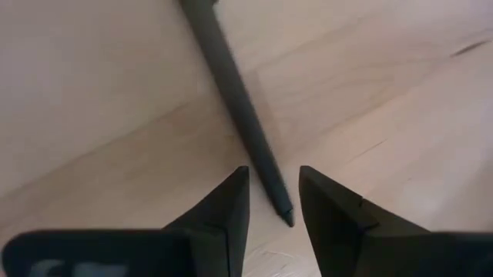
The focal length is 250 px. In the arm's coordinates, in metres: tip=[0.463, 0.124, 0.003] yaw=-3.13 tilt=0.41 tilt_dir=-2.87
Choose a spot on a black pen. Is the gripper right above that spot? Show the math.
Black pen: at (239, 104)
Where the gripper would land: (263, 174)
Error right in the picture ≈ -0.012 m
Error up in the picture ≈ 0.032 m
Picture right, in the arm's axes = (cos(yaw), sin(yaw)) = (cos(-3.13), sin(-3.13)) = (-1.000, -0.012)
Picture up, in the arm's axes = (-sin(yaw), cos(yaw)) = (0.012, -1.000)
Move = error right × picture right + error up × picture up = -0.012 × (-1.000, -0.012) + 0.032 × (0.012, -1.000) = (0.012, -0.032) m
Goal = tip + move = (0.463, 0.124) + (0.012, -0.032) = (0.475, 0.092) m
Length of the move = √(0.012² + (-0.032)²) = 0.034 m
Lined up (within 0.02 m)? 0.034 ≥ 0.02, so no
